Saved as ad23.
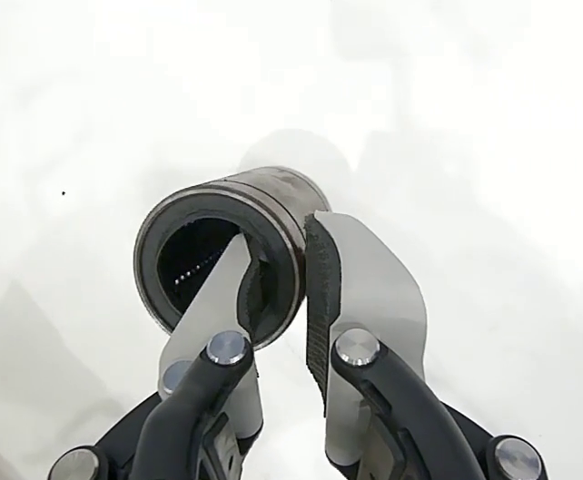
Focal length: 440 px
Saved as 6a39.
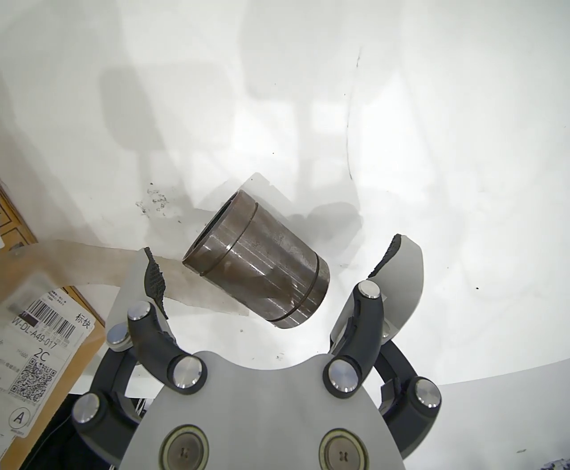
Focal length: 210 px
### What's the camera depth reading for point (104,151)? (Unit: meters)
0.128 m.

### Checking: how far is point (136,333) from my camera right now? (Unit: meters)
0.072 m.

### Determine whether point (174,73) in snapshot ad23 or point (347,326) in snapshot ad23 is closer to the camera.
Point (347,326) in snapshot ad23.

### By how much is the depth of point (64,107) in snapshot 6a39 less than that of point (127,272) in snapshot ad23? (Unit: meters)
0.101 m.

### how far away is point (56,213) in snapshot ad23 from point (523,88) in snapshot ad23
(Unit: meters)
0.215 m.

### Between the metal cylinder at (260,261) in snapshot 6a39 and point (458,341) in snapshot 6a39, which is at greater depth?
Point (458,341) in snapshot 6a39.

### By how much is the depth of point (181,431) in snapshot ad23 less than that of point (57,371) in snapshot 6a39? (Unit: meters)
0.084 m.

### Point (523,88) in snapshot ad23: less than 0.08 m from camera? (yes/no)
No.

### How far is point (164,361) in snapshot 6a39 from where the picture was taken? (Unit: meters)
0.064 m.

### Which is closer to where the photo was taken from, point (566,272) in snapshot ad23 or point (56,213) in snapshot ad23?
Point (566,272) in snapshot ad23.

